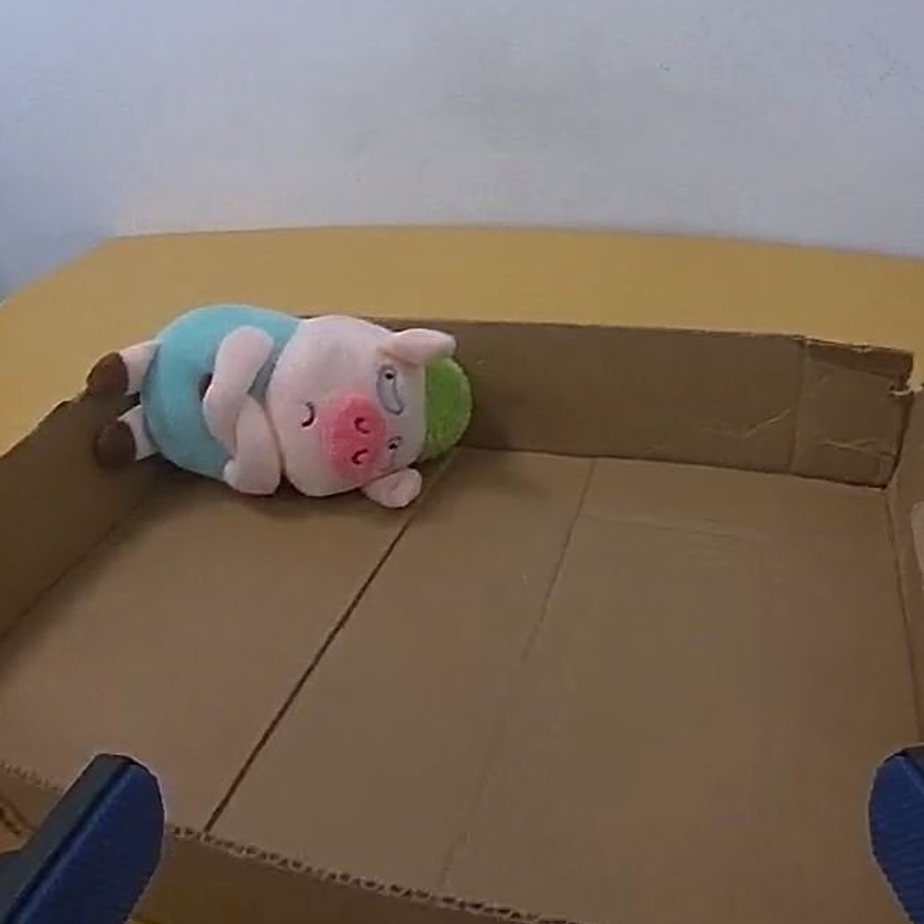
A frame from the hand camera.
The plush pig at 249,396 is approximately 0.096 metres in width.
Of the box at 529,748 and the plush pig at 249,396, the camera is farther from the plush pig.
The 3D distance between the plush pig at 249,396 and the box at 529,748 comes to 0.234 metres.
